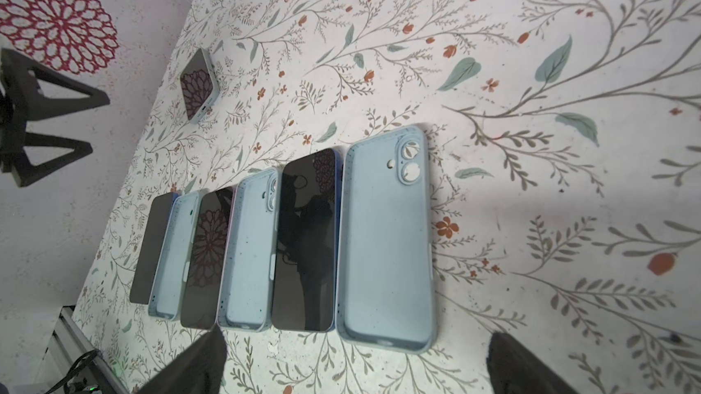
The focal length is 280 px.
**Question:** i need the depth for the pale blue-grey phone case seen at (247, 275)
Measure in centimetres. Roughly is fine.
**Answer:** 28 centimetres.

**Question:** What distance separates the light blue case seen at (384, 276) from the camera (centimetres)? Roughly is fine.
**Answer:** 20 centimetres.

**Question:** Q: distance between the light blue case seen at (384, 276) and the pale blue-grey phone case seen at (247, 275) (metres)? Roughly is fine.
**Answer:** 0.15 metres.

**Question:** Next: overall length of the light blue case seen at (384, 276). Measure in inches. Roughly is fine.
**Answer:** 6 inches.

